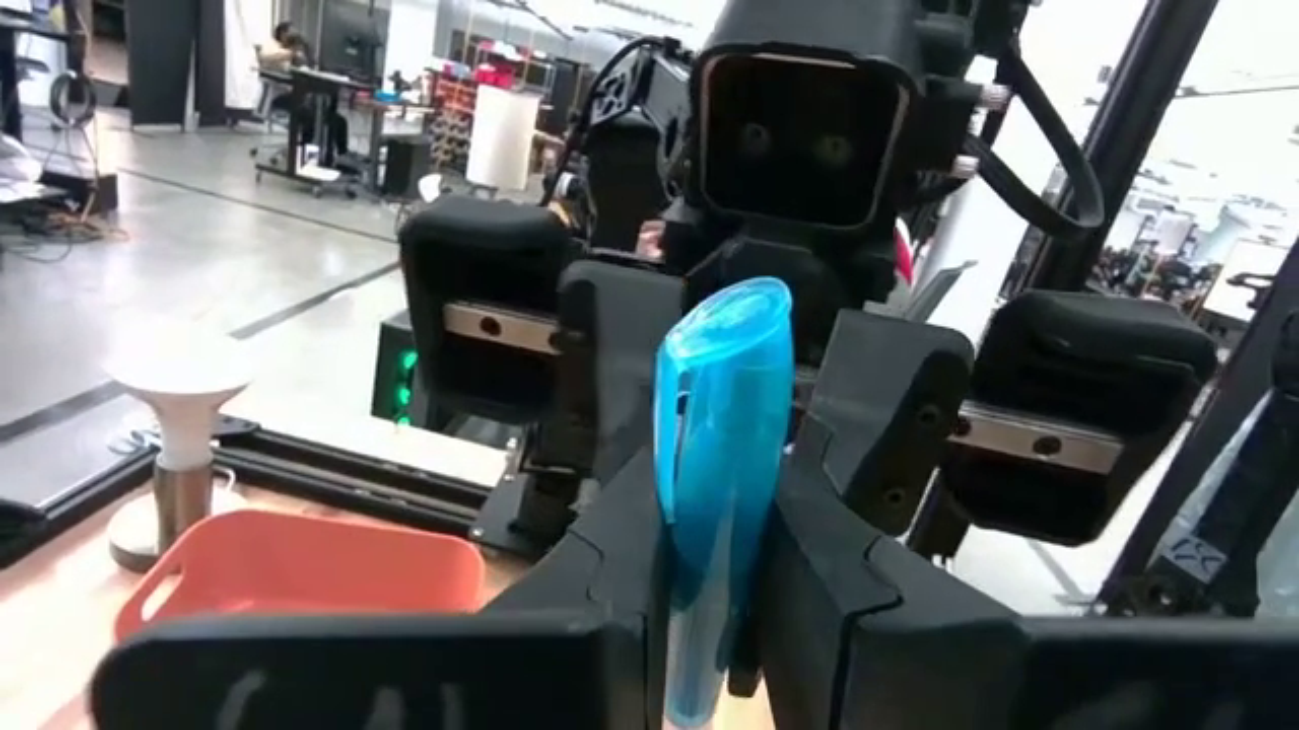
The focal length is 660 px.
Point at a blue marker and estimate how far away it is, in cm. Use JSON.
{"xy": [727, 345], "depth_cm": 6.9}
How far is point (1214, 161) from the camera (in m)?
3.45
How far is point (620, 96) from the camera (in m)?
0.48
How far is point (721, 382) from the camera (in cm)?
7.0
